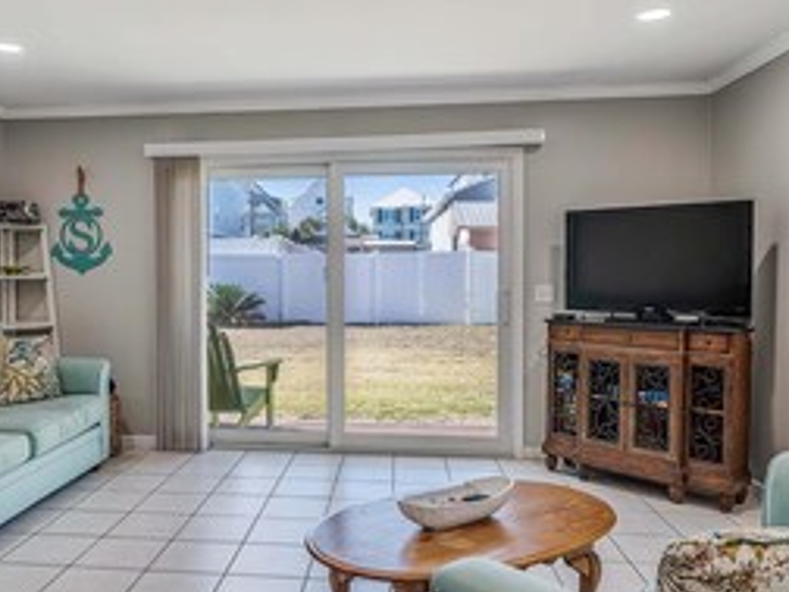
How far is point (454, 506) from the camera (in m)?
2.342
